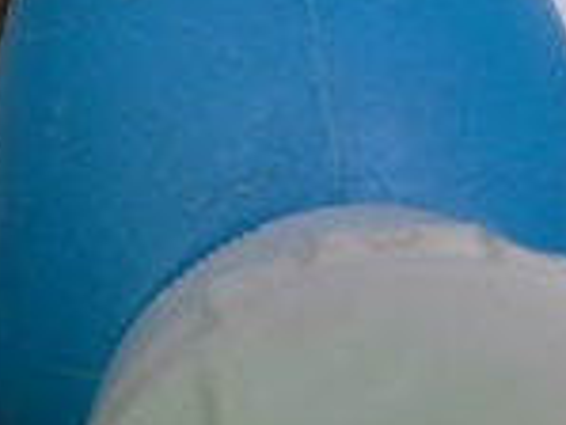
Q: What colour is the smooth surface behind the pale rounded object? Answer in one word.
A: Blue
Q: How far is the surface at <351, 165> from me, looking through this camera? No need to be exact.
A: about 83 millimetres
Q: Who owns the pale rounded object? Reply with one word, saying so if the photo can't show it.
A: Unknown
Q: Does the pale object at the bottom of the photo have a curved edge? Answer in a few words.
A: Yes, it's curved
